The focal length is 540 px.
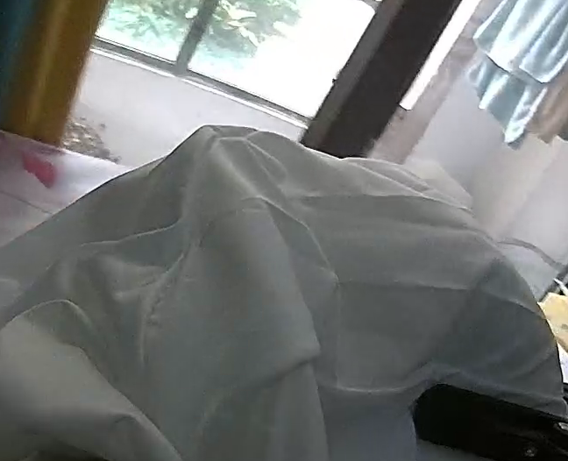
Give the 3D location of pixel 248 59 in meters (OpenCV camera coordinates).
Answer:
(-0.123, -0.682, 2.073)

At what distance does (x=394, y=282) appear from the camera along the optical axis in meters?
0.139

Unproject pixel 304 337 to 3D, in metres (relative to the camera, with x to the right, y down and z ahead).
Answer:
(0.004, 0.018, 0.089)

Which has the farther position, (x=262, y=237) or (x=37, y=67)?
(x=37, y=67)

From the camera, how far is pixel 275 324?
0.089 m

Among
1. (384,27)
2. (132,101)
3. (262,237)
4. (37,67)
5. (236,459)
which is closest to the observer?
(236,459)

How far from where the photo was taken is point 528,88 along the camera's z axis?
1.514 m

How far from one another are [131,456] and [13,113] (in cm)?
37.9

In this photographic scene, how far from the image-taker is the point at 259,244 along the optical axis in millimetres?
101

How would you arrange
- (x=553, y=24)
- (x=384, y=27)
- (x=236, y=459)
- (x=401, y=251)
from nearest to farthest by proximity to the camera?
(x=236, y=459) → (x=401, y=251) → (x=384, y=27) → (x=553, y=24)

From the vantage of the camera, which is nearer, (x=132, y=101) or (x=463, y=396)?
(x=463, y=396)

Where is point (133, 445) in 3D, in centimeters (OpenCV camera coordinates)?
(-2.2, 3.2, 7.3)

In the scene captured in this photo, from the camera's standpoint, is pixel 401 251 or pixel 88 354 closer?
pixel 88 354

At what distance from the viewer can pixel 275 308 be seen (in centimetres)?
9.1

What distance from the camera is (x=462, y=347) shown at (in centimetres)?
14.7

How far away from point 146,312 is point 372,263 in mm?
65

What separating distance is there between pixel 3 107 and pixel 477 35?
1706mm

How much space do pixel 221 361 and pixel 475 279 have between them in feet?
0.295

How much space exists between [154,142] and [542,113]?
133.6cm

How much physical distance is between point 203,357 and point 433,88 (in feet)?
7.673

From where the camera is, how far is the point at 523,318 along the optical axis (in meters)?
0.154

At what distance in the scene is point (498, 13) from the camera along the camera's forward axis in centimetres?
165.7

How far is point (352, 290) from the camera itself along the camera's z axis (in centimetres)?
13.3
